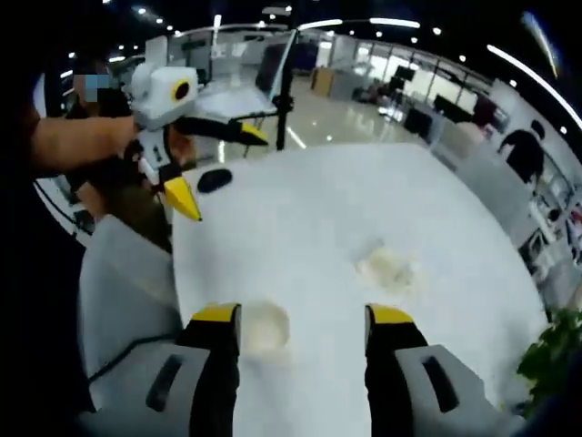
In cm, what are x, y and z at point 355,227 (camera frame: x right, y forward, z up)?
(12.5, 43.6, -1.3)

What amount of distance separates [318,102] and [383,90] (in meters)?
1.992

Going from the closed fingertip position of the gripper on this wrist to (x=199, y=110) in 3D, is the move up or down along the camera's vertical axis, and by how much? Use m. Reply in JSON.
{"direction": "up", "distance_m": 0.210}

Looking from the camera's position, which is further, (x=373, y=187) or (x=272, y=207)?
(x=373, y=187)

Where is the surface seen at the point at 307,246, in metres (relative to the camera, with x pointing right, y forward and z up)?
(0.014, 0.386, -0.050)

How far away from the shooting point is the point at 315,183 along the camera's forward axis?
0.524 m

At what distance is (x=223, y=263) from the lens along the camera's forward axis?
33.6 cm

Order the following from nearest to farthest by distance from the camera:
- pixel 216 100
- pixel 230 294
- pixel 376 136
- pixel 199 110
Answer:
1. pixel 199 110
2. pixel 230 294
3. pixel 216 100
4. pixel 376 136

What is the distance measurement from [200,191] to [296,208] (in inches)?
10.06

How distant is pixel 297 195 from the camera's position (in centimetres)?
48.3

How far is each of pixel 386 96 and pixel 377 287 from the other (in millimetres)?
5699

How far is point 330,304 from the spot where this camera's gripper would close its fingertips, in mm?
207

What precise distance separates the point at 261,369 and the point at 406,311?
0.924ft

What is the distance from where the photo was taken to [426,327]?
28.3 centimetres

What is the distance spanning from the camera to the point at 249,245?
0.371m

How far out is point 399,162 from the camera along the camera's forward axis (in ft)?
2.302

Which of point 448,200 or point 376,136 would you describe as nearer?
point 448,200

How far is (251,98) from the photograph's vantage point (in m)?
0.552

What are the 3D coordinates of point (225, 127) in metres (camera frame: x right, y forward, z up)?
(-0.105, 0.230, 0.131)

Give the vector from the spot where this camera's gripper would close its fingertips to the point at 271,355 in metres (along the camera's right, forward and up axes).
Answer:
(-0.057, 0.114, -0.150)

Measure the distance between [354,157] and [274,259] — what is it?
0.492 meters

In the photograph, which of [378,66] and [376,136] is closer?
[376,136]

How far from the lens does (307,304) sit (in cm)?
30.7

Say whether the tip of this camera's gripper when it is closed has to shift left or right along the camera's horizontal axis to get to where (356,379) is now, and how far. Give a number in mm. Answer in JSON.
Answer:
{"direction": "right", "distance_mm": 77}

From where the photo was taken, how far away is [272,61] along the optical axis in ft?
1.420

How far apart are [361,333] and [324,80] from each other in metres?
5.473

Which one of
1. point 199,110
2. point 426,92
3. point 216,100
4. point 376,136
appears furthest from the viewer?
point 426,92
